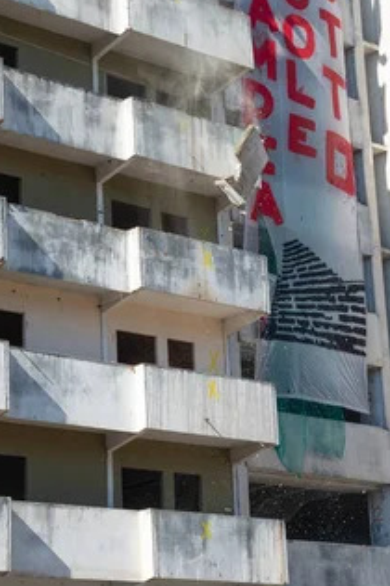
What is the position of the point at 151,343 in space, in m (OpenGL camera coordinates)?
(-0.98, -1.12, -37.37)

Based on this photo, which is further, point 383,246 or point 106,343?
point 383,246

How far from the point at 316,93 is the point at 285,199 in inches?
137

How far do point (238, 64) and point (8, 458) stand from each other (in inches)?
454

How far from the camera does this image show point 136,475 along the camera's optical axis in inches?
1434

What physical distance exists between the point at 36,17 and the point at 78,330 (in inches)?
278

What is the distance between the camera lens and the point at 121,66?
39.4 m

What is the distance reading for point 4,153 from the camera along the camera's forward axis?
36157 millimetres

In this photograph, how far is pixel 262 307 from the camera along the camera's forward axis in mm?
37669

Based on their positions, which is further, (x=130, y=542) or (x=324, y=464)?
(x=324, y=464)

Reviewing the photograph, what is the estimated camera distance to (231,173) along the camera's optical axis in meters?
38.5

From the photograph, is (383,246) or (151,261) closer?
(151,261)

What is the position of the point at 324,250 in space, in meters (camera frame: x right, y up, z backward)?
(3.20, 1.06, -41.22)

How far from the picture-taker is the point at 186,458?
37.0 meters

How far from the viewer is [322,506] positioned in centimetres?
4273

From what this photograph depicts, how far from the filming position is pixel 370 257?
4388 centimetres

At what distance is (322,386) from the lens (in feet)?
131

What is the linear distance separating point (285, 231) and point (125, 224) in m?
4.54

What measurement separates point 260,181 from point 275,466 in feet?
23.2

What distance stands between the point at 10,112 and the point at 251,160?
21.3 ft

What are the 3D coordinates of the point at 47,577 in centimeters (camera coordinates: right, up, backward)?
(-284, -546, -3230)
